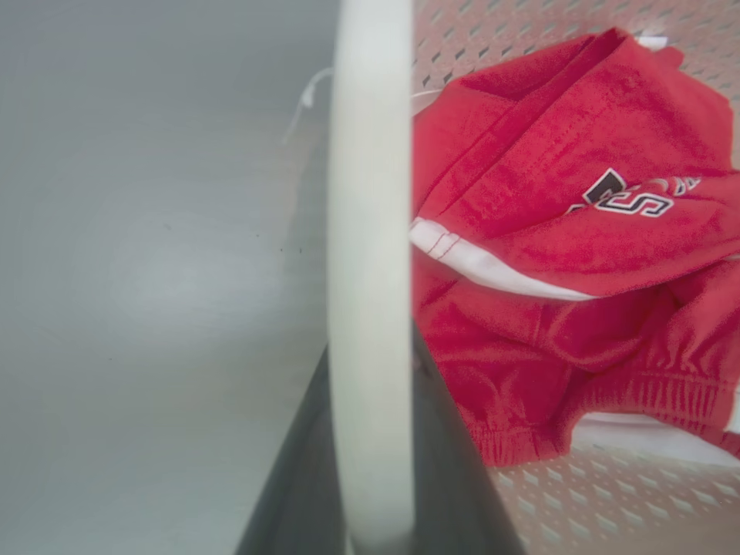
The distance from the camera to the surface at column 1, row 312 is 19 centimetres.
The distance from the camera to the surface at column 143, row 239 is 20 centimetres.
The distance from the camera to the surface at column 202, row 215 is 20 centimetres.
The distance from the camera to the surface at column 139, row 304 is 20 centimetres.
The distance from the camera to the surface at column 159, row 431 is 21 centimetres.
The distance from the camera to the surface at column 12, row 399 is 20 centimetres.
